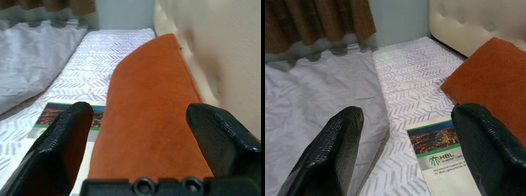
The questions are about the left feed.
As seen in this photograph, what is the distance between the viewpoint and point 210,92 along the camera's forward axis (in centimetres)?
26.9

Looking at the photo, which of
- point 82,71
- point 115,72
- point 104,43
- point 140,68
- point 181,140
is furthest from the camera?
point 104,43

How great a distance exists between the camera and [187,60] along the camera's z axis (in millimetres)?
369

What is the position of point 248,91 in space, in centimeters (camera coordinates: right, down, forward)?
(13.1, -0.7, 18.4)

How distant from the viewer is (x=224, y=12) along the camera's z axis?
0.785 ft

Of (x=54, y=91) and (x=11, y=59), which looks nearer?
(x=54, y=91)

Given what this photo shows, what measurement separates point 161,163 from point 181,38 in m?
0.345

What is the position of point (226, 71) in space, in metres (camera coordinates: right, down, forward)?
(0.131, -0.035, 0.226)

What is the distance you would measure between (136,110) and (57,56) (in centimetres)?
53.4

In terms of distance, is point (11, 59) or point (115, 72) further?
point (11, 59)

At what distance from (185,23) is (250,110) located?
0.987 feet

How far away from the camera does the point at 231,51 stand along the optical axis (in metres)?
0.217

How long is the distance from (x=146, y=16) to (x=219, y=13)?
0.760 metres

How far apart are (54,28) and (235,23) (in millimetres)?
916

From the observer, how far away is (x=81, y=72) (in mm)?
614

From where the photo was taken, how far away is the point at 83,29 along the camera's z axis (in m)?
0.890

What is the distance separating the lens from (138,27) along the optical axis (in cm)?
97.6

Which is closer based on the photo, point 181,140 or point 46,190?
point 46,190

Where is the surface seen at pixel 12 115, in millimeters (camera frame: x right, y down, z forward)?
(-315, 48, 439)

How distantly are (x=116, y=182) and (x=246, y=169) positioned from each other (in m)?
0.047

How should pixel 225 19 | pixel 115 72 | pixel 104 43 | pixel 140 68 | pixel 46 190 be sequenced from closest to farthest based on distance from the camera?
pixel 46 190 → pixel 225 19 → pixel 140 68 → pixel 115 72 → pixel 104 43

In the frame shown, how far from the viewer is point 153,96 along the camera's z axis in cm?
27.6

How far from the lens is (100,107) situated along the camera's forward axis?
1.528 feet
